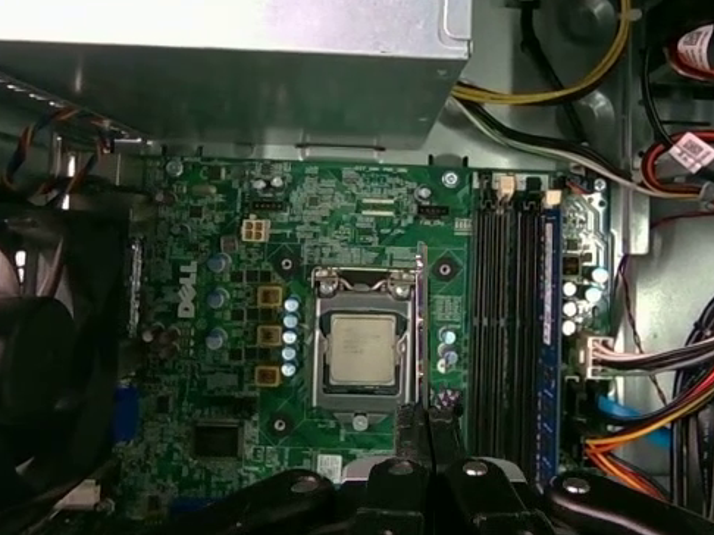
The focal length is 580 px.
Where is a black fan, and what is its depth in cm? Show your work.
Position in the image: (31, 340)
Opposite edges: (25, 507), (39, 208)
Apparent size = √((39 - 25)² + (507 - 208)²) = 299 px
Actual size ≈ 9.0 cm
Distance from the camera = focal length × actual size / apparent size = 580 × 9.0 / 299 = 17.5 cm
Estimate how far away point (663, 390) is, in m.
0.273
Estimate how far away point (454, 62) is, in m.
0.143
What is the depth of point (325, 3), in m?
0.140
